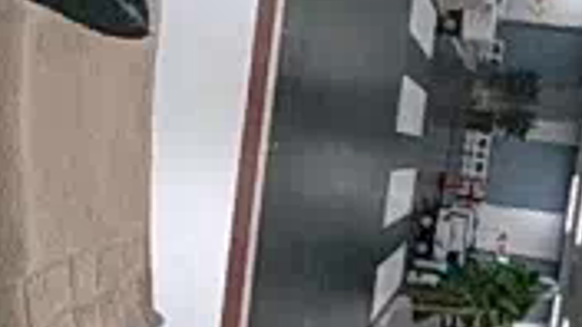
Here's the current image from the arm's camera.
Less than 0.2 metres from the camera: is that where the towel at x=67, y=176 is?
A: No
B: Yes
A
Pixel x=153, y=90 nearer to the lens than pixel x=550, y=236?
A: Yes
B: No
A
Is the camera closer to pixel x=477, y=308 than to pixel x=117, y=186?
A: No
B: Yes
A
